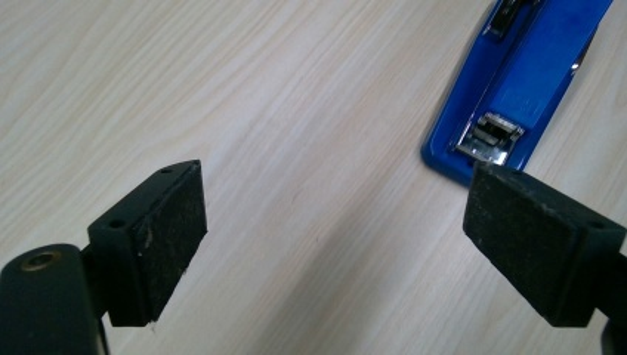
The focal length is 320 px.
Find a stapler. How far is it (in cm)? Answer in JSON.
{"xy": [518, 82], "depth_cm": 14.6}
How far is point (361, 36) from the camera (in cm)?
20.6
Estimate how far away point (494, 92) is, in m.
0.15
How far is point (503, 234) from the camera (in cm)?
8.5
